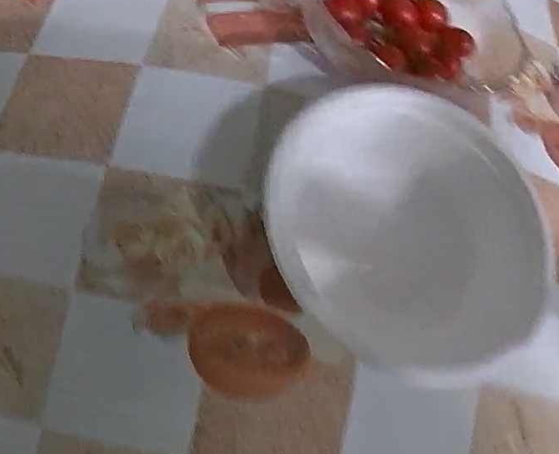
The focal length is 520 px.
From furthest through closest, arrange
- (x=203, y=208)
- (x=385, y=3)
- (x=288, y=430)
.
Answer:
(x=385, y=3), (x=203, y=208), (x=288, y=430)

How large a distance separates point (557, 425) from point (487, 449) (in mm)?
47

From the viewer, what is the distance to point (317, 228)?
23.4cm

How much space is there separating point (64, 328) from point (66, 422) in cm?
4.0

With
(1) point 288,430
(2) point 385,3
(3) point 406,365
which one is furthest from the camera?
(2) point 385,3

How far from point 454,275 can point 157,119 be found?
0.159 m

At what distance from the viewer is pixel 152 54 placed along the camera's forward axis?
256 millimetres

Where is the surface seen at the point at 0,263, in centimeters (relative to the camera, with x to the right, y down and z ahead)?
(-12.2, 1.1, 20.4)

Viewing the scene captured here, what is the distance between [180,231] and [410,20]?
6.87 inches

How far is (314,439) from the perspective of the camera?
7.90 inches

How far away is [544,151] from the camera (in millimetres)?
282

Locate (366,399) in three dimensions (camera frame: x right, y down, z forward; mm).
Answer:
(39, 72, 211)

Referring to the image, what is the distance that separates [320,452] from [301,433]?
12mm

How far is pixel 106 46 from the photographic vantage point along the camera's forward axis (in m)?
0.254

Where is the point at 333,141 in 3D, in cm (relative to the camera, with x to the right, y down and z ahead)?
(2.3, -3.6, 21.7)

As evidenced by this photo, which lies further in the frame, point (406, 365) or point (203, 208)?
point (203, 208)

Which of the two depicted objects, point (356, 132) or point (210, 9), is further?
point (210, 9)

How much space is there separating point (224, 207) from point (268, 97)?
66mm

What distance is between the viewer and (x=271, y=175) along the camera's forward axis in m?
0.191

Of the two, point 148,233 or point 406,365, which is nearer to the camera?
point 406,365

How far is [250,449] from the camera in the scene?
195mm

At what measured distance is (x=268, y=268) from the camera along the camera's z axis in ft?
0.733

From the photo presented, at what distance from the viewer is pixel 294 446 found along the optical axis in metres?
0.198
